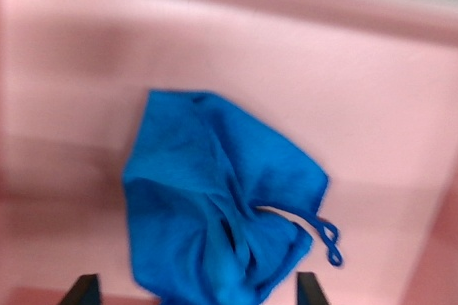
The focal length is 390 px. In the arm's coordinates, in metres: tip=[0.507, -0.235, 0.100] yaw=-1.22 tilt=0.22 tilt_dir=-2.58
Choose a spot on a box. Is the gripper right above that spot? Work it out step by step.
Box: pixel (42, 24)
Going straight down, the gripper lands at: (198, 214)
Error right in the image ≈ -0.084 m
Error up in the image ≈ 0.103 m
Image right, in the arm's axes = (cos(yaw), sin(yaw)) = (cos(-1.22), sin(-1.22)) = (0.344, -0.939)
Image up, in the arm's axes = (-sin(yaw), cos(yaw)) = (0.939, 0.344)
Move = error right × image right + error up × image up = -0.084 × (0.344, -0.939) + 0.103 × (0.939, 0.344) = (0.068, 0.114) m
Target = tip + move = (0.507, -0.235) + (0.068, 0.114) = (0.575, -0.121) m
Length of the move = √(0.068² + 0.114²) = 0.133 m
Lined up (within 0.02 m)? 0.133 ≥ 0.02, so no
